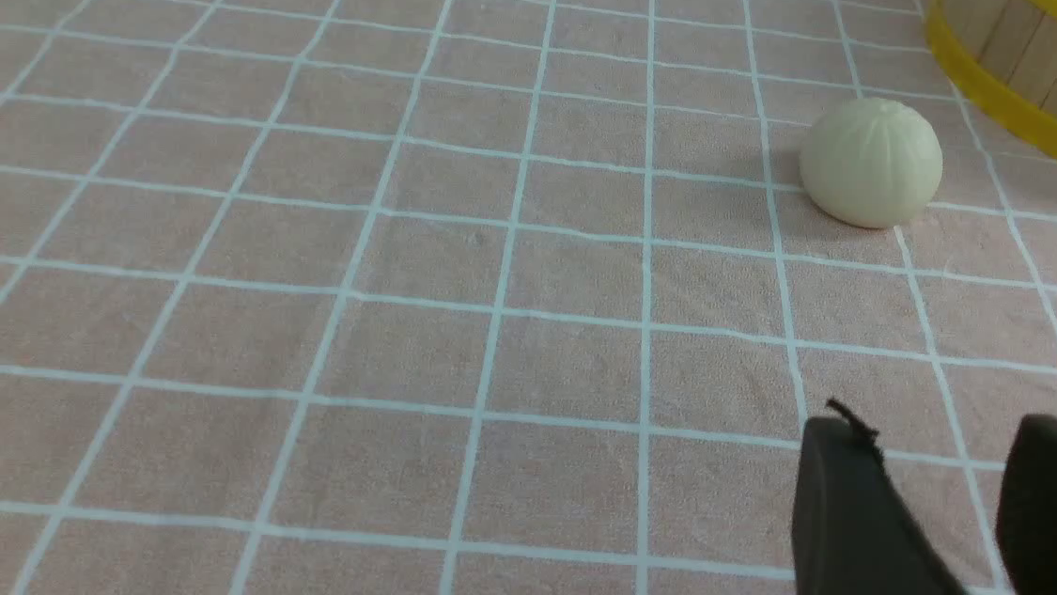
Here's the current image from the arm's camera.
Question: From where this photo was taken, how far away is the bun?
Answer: 30.4 centimeters

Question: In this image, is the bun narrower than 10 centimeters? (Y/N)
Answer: Y

